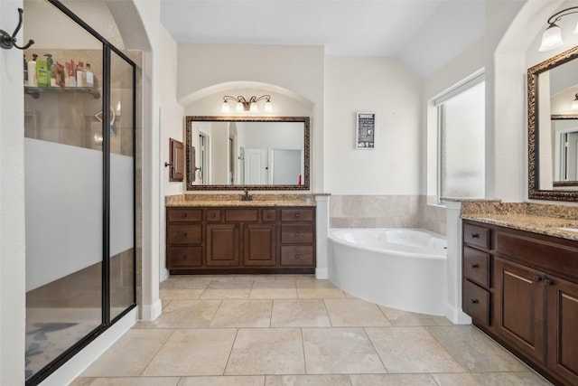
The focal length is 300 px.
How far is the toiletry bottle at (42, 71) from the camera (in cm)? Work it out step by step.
Opposite edges: (42, 59), (43, 86)
Real size ≈ 16.0 cm
Apparent size = √((43 − 42)² + (86 − 59)²) = 27 px
Distance from the camera = focal length × real size ÷ apparent size = 300 × 16.0 ÷ 27 = 177.8 cm
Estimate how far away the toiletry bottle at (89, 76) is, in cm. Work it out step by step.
Opposite edges: (89, 63), (90, 86)
Real size ≈ 15.6 cm
Apparent size = √((90 − 89)² + (86 − 63)²) = 23 px
Distance from the camera = focal length × real size ÷ apparent size = 300 × 15.6 ÷ 23 = 203.5 cm
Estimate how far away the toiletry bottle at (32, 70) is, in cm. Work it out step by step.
Opposite edges: (32, 54), (31, 86)
Real size ≈ 17.6 cm
Apparent size = √((32 − 31)² + (86 − 54)²) = 32 px
Distance from the camera = focal length × real size ÷ apparent size = 300 × 17.6 ÷ 32 = 165.0 cm
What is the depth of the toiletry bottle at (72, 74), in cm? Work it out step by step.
Opposite edges: (73, 60), (72, 86)
Real size ≈ 17.0 cm
Apparent size = √((73 − 72)² + (86 − 60)²) = 26 px
Distance from the camera = focal length × real size ÷ apparent size = 300 × 17.0 ÷ 26 = 196.2 cm
